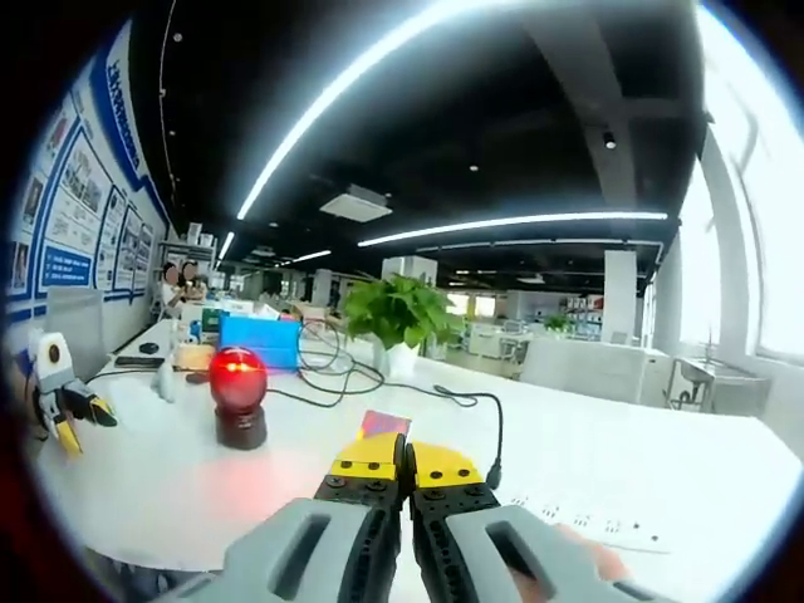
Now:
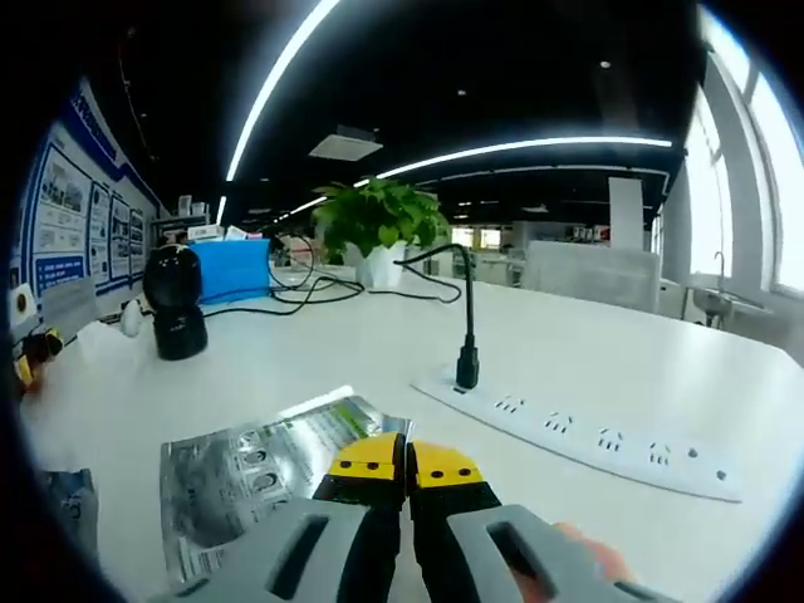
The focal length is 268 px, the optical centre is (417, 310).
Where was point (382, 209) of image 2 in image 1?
[407, 310]
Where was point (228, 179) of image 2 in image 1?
[238, 217]
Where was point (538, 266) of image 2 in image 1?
[540, 362]
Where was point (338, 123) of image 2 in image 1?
[352, 183]
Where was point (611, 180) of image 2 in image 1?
[607, 252]
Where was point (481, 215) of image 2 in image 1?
[478, 283]
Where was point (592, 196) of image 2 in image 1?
[587, 268]
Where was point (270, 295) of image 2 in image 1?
[297, 375]
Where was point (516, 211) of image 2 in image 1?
[512, 281]
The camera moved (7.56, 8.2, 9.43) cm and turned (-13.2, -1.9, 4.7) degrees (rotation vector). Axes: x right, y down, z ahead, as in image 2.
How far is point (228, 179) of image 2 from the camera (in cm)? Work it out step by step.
In image 1: (238, 217)
Lens distortion: too large to triangulate
Depth: about 392.8 cm
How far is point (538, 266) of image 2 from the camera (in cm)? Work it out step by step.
In image 1: (540, 362)
Lens distortion: too large to triangulate
Depth: about 79.7 cm
